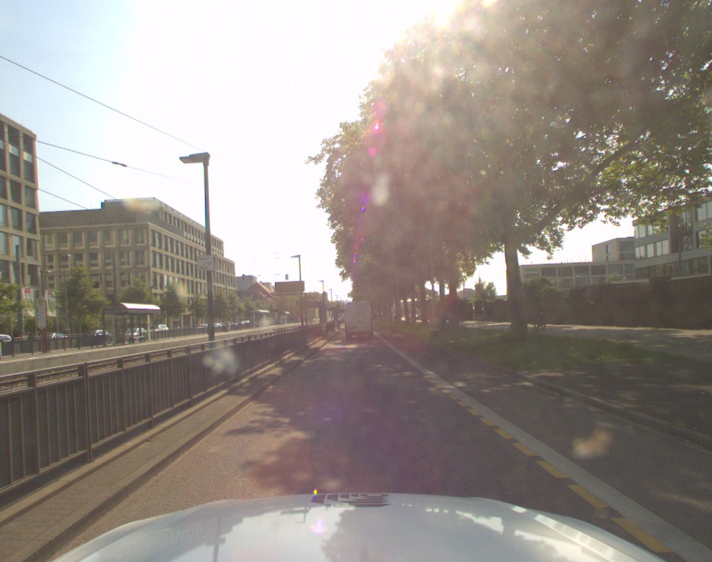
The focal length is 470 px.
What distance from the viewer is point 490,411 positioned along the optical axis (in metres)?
7.30

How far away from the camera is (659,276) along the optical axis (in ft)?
80.3

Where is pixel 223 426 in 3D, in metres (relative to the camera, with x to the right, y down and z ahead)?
(-1.86, 2.03, 6.42)

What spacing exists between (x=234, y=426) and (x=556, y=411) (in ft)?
16.1

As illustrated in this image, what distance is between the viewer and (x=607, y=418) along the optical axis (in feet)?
22.7

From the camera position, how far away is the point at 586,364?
11.9 meters

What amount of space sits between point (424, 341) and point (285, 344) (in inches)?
396

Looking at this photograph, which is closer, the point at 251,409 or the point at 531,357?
the point at 251,409

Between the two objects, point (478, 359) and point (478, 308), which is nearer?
point (478, 359)

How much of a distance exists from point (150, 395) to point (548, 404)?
6.24 m

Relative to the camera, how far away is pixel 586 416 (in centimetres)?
697

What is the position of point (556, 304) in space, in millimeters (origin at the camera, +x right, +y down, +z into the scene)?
(16063, 1971, 38347)

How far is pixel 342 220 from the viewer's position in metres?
24.9

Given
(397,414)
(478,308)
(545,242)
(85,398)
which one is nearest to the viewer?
(85,398)

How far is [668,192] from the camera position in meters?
22.7

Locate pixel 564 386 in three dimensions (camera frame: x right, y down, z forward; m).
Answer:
(4.04, 2.04, 9.18)

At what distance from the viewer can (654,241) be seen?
8038cm

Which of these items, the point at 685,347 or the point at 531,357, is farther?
the point at 685,347

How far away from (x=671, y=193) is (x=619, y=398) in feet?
66.6

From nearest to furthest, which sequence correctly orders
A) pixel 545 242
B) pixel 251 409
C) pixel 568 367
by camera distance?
pixel 251 409
pixel 568 367
pixel 545 242

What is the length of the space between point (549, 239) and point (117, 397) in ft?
112

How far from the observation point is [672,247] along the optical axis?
246ft

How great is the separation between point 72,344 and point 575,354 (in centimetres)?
2794
